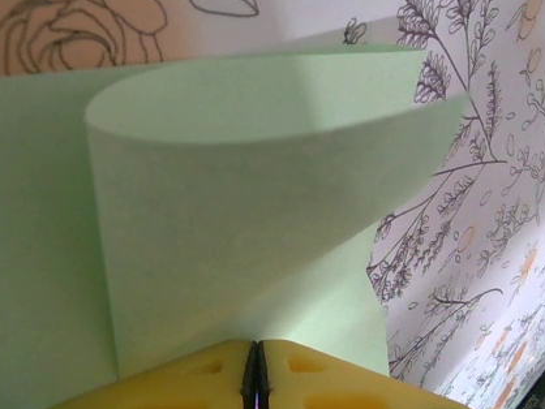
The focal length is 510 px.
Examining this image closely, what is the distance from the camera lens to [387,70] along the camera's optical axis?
0.088 meters

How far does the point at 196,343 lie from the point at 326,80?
4.5cm

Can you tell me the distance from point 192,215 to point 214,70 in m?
0.019

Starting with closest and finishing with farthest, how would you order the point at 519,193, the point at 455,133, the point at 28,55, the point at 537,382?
1. the point at 28,55
2. the point at 455,133
3. the point at 519,193
4. the point at 537,382

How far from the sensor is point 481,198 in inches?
6.10

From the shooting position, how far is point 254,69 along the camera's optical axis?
0.066 meters

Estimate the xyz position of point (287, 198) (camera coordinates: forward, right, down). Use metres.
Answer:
(0.074, 0.002, -0.001)

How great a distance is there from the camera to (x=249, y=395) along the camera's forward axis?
75 millimetres

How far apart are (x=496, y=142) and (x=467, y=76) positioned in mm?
37

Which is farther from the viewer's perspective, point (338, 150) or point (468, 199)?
point (468, 199)

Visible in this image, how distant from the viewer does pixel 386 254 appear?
123 mm

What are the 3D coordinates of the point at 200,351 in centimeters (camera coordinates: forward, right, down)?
(8.4, -1.2, 2.4)

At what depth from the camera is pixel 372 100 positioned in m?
0.086

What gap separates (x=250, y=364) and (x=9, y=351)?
36 millimetres

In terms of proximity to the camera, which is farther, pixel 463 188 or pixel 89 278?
pixel 463 188

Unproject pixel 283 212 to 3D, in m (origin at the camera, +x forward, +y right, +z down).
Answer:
(0.075, 0.002, 0.001)

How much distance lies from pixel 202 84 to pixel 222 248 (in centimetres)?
2.3

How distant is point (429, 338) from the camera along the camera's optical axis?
0.570 feet

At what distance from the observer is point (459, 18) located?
4.03 inches

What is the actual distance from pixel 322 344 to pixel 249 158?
5.9 centimetres

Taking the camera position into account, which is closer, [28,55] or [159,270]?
[28,55]

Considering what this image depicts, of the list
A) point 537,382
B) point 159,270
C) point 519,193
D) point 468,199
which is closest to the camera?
point 159,270

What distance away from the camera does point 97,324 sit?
66 millimetres
